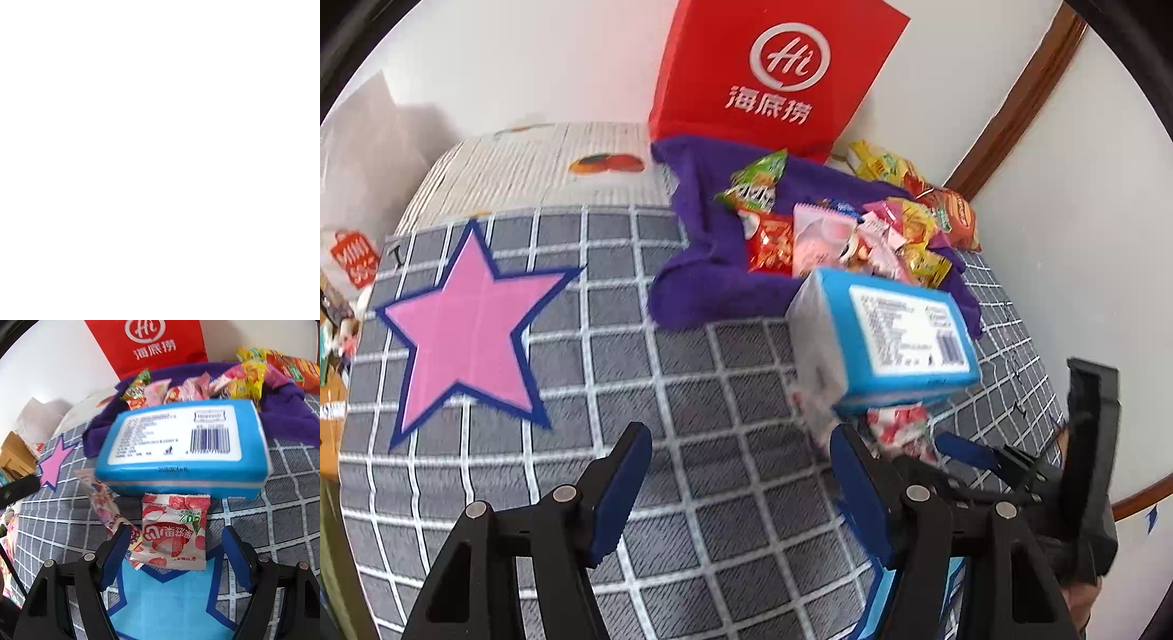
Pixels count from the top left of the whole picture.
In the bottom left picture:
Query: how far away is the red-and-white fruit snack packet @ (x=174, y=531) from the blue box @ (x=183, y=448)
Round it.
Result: 0.07 metres.
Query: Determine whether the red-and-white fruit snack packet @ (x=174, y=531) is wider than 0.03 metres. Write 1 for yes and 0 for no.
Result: 1
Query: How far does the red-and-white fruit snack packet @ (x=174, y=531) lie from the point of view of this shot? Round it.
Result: 0.13 metres.
